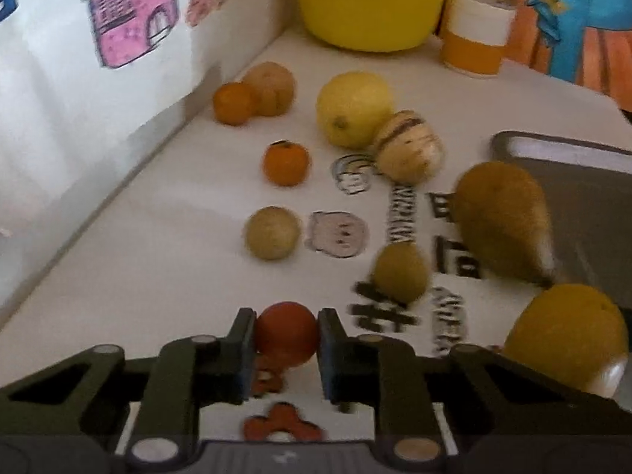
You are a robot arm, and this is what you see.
**Which is wider in real life, the orange-and-white cup or the tan round fruit at x=407, y=149?**
the orange-and-white cup

**Considering the location of the tan round fruit at x=407, y=149, what displacement along the camera's left/right, up/down and forward/back would the orange-and-white cup at x=478, y=21 need to reach it? No need to be exact.**
6 inches to the left; 7 inches down; 7 inches back

**If the robot picked up the orange-and-white cup, which horizontal direction would it need to carry it to reach the brownish-green round fruit at x=274, y=230?**
left

**Horizontally in the photo, is the path from the orange-and-white cup to the yellow bowl at x=350, y=13 to the right or to the left?**
left

**As seen in the frame, should the brownish-green round fruit at x=274, y=230 be carried up or down to reach the orange-and-white cup?**
up

**Would a robot that picked up the tan round fruit at x=407, y=149 and carried it to the yellow bowl at x=350, y=13 need to move it farther from the camera or closer to the camera?**
farther

